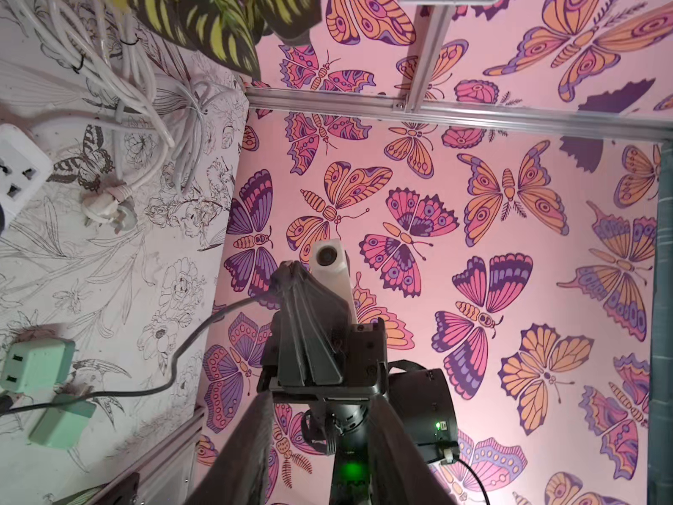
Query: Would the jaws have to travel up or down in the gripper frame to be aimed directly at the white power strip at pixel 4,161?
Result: up
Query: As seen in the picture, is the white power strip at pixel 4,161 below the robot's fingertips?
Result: no
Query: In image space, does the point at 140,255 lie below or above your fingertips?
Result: above
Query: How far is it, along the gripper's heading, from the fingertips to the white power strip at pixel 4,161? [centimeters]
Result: 17.1
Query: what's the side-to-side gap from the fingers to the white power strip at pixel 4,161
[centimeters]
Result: left by 25.5
